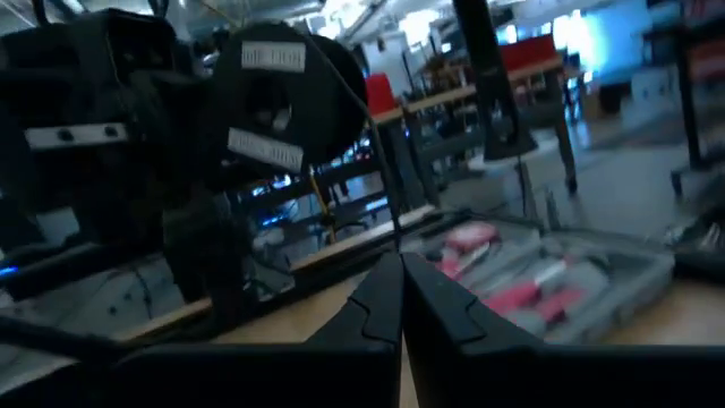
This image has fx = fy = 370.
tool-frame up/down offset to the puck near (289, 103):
Up: 40 mm.
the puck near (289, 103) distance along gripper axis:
76 mm.
